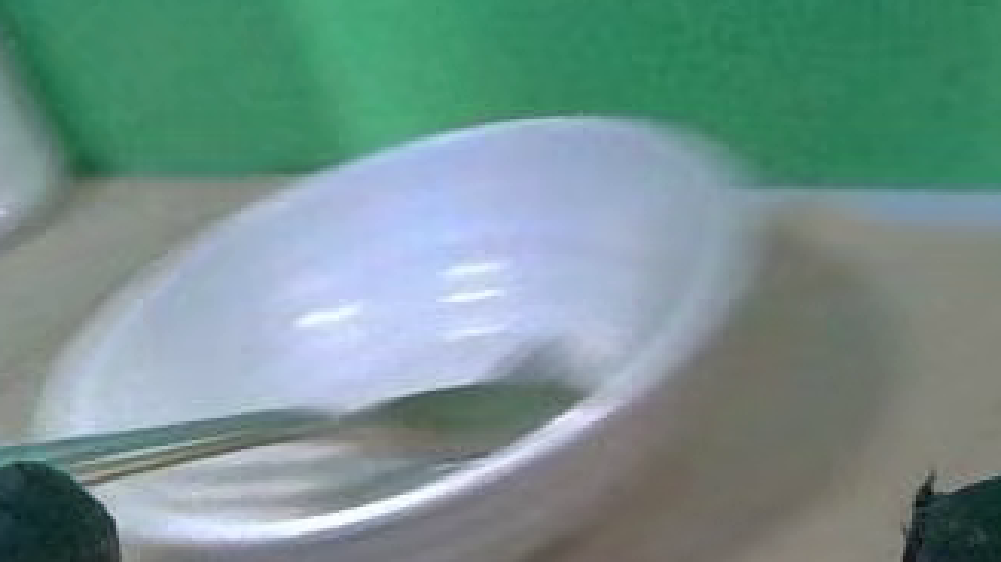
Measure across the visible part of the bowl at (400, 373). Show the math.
Real span ≈ 14.2 cm
Edges: (140, 542), (729, 161)
Apparent span = √((729 − 140)² + (542 − 161)²) = 701 px
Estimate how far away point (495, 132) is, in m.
0.306
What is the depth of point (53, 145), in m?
0.558
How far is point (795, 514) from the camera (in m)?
0.250
